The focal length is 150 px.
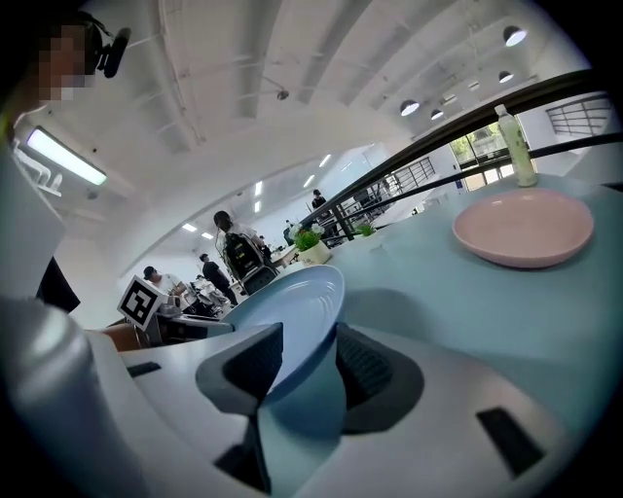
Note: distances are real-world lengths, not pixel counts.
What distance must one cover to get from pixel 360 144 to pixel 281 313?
4.744m

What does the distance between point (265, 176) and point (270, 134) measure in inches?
38.90

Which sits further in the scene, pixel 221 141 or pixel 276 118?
pixel 276 118

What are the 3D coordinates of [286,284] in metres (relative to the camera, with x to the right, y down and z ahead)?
(-0.041, 0.053, 0.235)

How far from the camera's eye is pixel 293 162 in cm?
275.3

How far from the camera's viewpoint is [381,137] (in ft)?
12.344

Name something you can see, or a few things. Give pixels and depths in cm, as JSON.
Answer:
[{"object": "blue plate", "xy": [286, 315], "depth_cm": 19.1}]

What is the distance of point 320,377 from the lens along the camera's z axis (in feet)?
0.478

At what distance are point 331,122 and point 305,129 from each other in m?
0.901

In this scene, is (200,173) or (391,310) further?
(200,173)

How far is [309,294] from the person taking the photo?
199mm

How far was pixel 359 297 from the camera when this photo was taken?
0.262 metres

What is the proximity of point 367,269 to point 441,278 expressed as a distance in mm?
171

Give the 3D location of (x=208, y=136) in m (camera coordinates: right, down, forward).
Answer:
(-1.962, -2.213, 2.028)

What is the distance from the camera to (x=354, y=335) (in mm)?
82

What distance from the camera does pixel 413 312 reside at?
162mm

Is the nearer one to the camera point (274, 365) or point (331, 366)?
point (274, 365)

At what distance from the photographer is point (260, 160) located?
2481 mm
